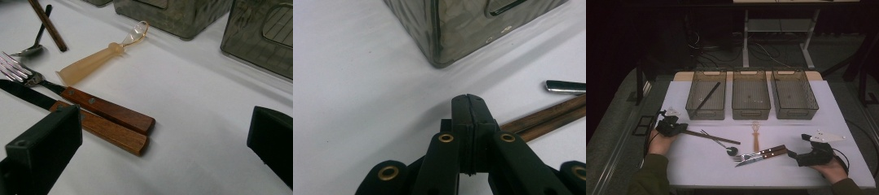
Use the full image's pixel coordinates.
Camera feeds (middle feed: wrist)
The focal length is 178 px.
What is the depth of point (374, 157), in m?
0.108
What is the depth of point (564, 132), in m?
0.116
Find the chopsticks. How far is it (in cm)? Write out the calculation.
Location: (562, 110)
Edges: (561, 103), (569, 122)
Size in the image = √((569 − 561)² + (122 − 103)²) = 21 px
Physical size ≈ 1.4 cm
Depth = focal length × physical size / size in the image = 178 × 1.4 / 21 = 11.9 cm
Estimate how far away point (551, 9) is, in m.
0.158
